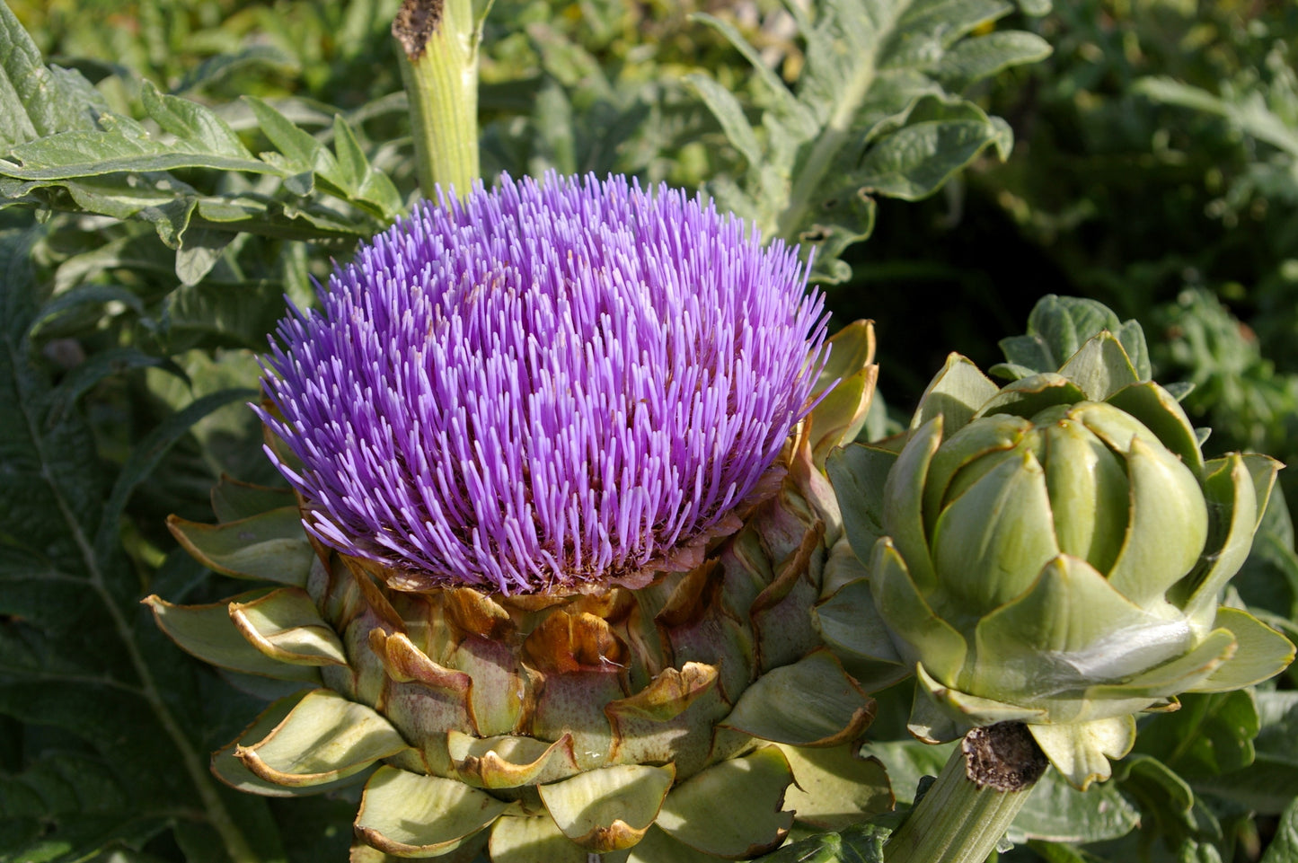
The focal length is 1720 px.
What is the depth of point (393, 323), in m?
0.324
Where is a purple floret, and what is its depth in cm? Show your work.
Location: (542, 382)
Endpoints: (273, 455), (822, 320)
Apparent span = √((822 - 273)² + (455 - 320)²) = 565 px
Real span ≈ 10.5 cm
Distance = focal length × real span / apparent span = 1720 × 10.5 / 565 = 32.0 cm
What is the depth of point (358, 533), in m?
0.324
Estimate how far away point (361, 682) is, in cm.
32.6
